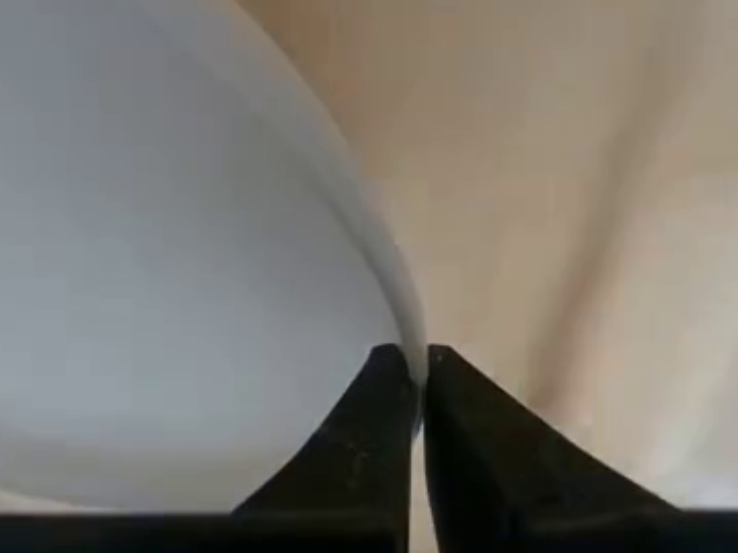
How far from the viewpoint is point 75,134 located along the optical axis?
0.383 feet

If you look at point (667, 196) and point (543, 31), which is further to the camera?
point (667, 196)

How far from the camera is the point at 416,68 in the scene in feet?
0.412

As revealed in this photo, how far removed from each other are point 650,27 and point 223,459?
132 millimetres

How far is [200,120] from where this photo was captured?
0.111 m

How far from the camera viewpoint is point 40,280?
14.0 centimetres

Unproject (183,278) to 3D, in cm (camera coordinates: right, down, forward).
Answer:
(-3.7, 0.0, 13.3)

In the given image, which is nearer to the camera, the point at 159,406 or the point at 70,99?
the point at 70,99

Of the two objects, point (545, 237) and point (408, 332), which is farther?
point (545, 237)

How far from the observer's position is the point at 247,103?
110mm

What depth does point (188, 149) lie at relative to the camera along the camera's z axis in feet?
0.378

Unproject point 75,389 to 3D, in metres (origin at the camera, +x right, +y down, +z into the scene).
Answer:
(-0.070, 0.027, 0.159)

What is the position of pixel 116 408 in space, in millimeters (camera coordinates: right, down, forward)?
(-61, 32, 161)

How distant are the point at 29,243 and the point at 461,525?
0.103 metres

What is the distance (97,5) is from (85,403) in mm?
98

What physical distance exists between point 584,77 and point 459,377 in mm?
70

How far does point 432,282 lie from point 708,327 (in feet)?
0.247

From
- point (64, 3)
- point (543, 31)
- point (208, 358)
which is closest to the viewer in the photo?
point (64, 3)

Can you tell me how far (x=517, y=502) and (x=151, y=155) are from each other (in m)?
0.086

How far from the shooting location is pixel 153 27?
10.2 centimetres

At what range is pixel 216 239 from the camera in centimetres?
12.6

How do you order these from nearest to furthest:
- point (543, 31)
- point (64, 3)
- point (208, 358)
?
1. point (64, 3)
2. point (543, 31)
3. point (208, 358)

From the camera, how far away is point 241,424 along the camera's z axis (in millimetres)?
155
